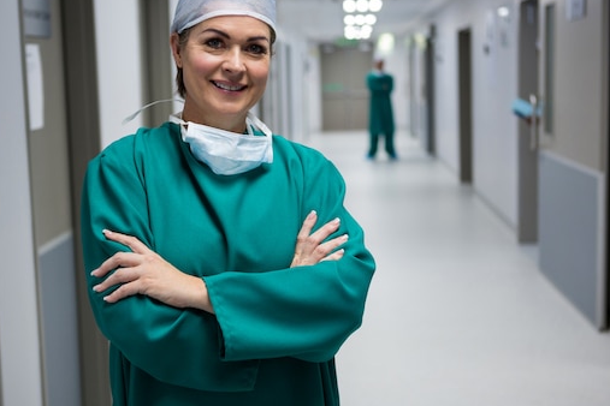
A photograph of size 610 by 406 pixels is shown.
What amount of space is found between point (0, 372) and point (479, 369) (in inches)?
95.9

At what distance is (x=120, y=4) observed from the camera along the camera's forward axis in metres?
3.46

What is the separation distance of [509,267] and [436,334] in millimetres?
1767

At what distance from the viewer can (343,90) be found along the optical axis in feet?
73.4

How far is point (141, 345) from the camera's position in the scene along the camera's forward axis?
4.33ft

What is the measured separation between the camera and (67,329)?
302 centimetres

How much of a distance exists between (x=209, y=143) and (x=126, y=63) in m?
2.25

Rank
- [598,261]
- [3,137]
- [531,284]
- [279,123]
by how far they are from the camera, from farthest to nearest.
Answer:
[279,123], [531,284], [598,261], [3,137]

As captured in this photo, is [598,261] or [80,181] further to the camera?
[598,261]

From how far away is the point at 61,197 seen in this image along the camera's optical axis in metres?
2.96

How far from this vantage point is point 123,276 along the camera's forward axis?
52.1 inches

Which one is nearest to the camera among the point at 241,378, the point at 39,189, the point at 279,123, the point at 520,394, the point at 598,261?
the point at 241,378

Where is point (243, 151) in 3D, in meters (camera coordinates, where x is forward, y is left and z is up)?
(1.45, 0.11, 0.09)

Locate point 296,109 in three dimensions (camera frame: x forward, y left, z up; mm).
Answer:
(15826, 162, 1780)

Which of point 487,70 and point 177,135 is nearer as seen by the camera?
point 177,135

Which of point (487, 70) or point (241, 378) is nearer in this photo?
point (241, 378)

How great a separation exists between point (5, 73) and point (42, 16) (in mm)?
592

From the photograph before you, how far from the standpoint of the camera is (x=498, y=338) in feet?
14.6

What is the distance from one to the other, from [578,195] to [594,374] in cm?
133

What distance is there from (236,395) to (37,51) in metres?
1.72

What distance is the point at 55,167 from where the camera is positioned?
114 inches

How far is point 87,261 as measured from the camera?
4.64 feet

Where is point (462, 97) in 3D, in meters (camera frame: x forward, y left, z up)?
(10.74, -2.03, 1.36)
